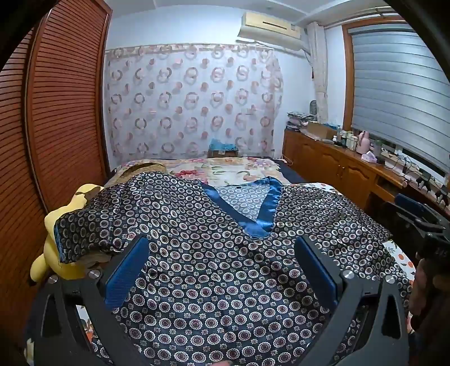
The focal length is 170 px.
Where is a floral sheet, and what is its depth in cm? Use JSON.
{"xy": [225, 169], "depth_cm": 128.0}
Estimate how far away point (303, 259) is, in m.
0.09
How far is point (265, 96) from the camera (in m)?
1.93
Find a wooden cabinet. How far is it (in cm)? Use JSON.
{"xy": [337, 163], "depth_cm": 132.0}
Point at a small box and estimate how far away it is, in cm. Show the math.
Position in the image: (222, 149)
Opposite edges: (209, 147), (238, 151)
Apparent size = sqrt((238 - 209)^2 + (151 - 147)^2) = 29 px
True size ≈ 34.6 cm
Depth = focal length * true size / apparent size = 170 * 34.6 / 29 = 202.8 cm
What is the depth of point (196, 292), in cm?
20.7
